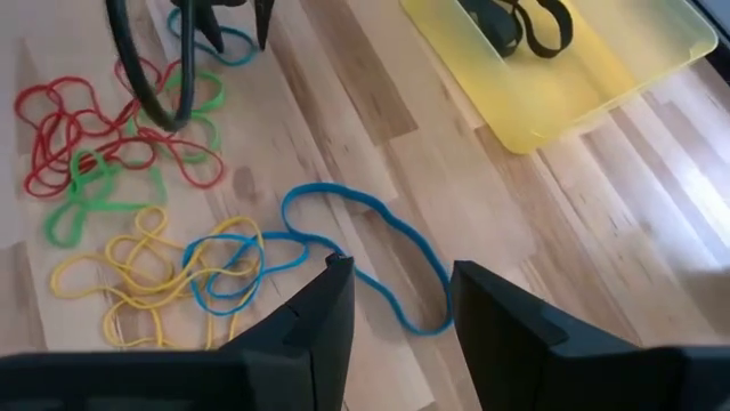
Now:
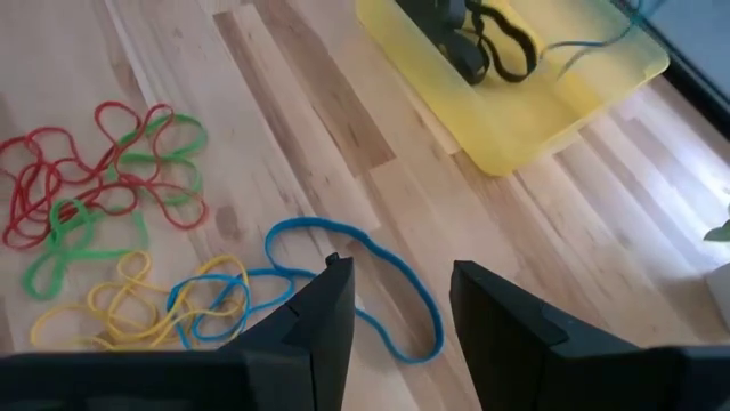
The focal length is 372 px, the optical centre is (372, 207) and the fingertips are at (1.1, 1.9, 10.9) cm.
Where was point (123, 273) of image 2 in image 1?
[141, 227]
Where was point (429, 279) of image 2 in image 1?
[444, 253]
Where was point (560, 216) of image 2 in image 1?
[582, 198]
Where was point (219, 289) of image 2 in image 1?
[234, 249]
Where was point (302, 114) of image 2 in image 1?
[326, 80]
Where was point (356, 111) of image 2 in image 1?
[381, 80]
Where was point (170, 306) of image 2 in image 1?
[185, 263]
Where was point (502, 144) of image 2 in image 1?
[528, 121]
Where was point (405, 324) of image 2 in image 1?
[417, 296]
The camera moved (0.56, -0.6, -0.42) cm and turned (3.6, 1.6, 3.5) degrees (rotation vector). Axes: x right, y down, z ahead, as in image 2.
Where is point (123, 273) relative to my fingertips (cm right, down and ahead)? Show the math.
In image 1: (141, 227)
Lens distortion: small
Without the rotation = (141, 227) rotated by (-3.6, -1.6, -3.5) degrees = (127, 266)
Disparity in y = 266 - 273 = -7 px, too small to triangulate
Estimated depth ~ 26.6 cm
Right of the camera ~ -18.0 cm
Down from the camera ~ 4.8 cm
Offset = (right, down, depth) - fingertips = (-18.0, 4.8, 26.6) - (1.1, 1.9, 10.9) = (-19.1, 2.9, 15.7) cm
Would the fingertips close on that exact spot? no
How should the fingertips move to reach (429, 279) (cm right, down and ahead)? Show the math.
In image 1: (444, 253)
Lens distortion: small
Without the rotation = (444, 253) rotated by (-3.6, -1.6, -3.5) degrees = (437, 272)
Disparity in x = 437 - 429 = 8 px, too small to triangulate
Estimated depth ~ 29.0 cm
Right of the camera = (x - centre x) * depth / focal length = (429 - 372) * 29.0 / 372 = 4.4 cm
Down from the camera = (y - centre y) * depth / focal length = (279 - 207) * 29.0 / 372 = 5.6 cm
Offset = (right, down, depth) - fingertips = (4.4, 5.6, 29.0) - (1.1, 1.9, 10.9) = (3.3, 3.7, 18.1) cm
Would the fingertips close on that exact spot? no
